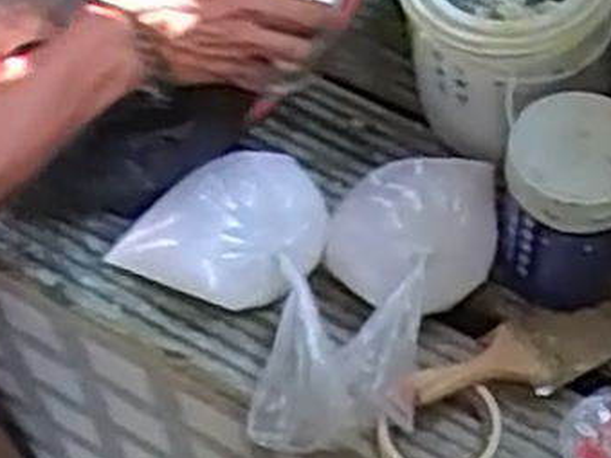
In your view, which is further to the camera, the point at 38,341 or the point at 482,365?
the point at 38,341

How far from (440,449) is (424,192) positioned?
19.8 centimetres

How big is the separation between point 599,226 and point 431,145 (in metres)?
0.24

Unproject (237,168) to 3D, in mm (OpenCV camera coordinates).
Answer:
(-53, -47, 1003)

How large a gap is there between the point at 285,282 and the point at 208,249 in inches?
2.56

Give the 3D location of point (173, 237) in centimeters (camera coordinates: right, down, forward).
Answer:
(-10.7, 0.6, 106.4)

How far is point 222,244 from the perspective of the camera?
1.00 m

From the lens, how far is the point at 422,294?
0.99 m

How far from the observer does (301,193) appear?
1020 millimetres

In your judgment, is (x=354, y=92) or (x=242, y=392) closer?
(x=242, y=392)

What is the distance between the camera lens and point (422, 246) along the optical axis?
97.9 centimetres

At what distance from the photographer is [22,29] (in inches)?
44.67

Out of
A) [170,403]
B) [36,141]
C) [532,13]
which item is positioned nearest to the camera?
[36,141]

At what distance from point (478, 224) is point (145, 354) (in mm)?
288

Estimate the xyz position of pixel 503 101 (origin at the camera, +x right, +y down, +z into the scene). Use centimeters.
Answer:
(15.7, -10.1, 100.9)

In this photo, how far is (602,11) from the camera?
974mm

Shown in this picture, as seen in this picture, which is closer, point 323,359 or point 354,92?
point 323,359

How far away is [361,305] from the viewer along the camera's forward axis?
3.403ft

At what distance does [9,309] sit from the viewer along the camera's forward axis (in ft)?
3.86

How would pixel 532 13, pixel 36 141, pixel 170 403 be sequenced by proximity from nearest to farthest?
1. pixel 36 141
2. pixel 532 13
3. pixel 170 403

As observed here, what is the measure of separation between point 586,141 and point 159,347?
0.38m

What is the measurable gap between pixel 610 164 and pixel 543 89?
98mm

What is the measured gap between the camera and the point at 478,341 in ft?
3.38
